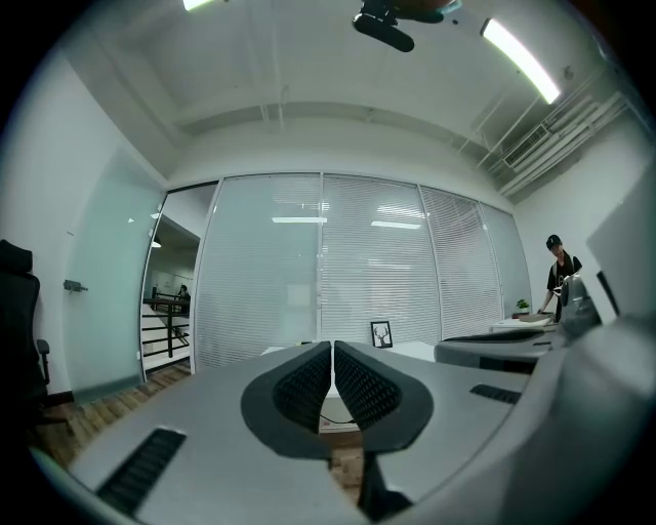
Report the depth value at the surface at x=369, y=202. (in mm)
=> 1444 millimeters or so.
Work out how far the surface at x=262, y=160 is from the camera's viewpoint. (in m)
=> It's roughly 1.496 meters from the lens.
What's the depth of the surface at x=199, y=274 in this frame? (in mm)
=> Somewhere near 1164 millimeters.
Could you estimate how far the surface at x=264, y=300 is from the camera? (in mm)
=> About 1161 millimeters from the camera.
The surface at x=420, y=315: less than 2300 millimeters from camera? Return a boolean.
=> True
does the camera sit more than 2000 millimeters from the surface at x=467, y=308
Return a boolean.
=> False
